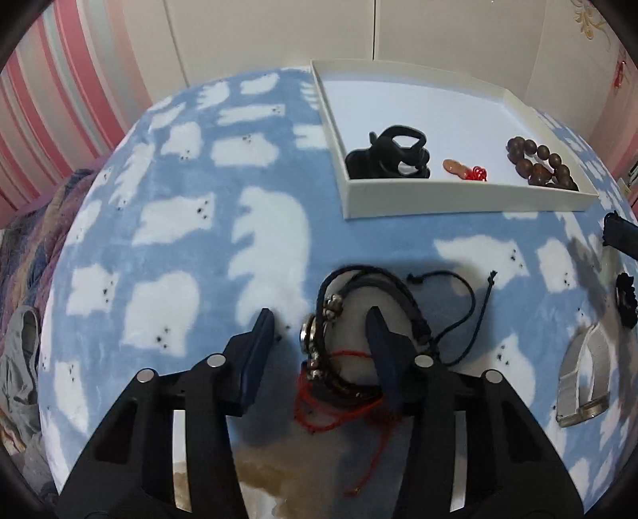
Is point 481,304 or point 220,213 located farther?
point 220,213

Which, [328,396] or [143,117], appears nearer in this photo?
[328,396]

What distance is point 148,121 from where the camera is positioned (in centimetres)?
25.3

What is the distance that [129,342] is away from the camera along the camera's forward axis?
0.364ft

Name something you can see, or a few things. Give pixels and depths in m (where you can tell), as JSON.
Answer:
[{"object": "white tray", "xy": [439, 200], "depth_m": 0.141}, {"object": "black cord bracelet", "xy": [359, 319]}, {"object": "blue blanket", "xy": [199, 240], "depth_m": 0.147}]

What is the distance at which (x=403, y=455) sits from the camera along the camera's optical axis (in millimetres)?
85

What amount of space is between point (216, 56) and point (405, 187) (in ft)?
1.243

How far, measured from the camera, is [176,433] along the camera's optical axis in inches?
3.42

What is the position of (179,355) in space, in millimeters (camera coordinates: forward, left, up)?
(110, 75, -55)

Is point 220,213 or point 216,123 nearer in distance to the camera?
point 220,213

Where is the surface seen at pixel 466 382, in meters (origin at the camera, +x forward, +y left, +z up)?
(0.067, -0.052, -0.045)

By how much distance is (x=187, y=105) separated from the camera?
25.9 centimetres

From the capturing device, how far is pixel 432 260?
5.43 inches

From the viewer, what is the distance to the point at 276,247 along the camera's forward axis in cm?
14.3

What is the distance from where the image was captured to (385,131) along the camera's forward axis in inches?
5.26

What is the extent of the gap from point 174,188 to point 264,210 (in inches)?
3.49

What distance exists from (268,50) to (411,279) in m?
0.389

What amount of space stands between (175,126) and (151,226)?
0.158m
